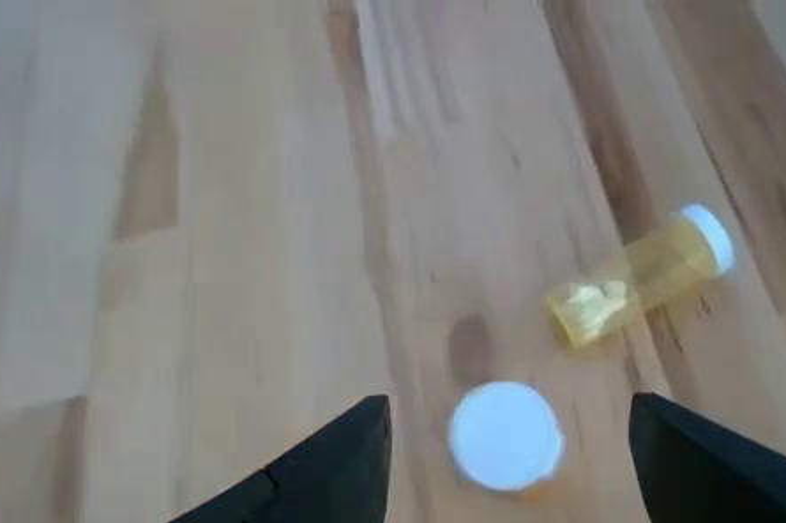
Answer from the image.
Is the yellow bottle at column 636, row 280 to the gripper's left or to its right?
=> From what I can see, right.
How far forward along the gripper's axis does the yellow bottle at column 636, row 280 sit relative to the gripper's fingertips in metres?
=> Approximately 0.105 m.
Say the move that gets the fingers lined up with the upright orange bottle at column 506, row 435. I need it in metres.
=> Go 0.001 m left and 0.020 m down.
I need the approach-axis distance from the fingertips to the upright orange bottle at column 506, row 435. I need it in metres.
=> Around 0.024 m forward.
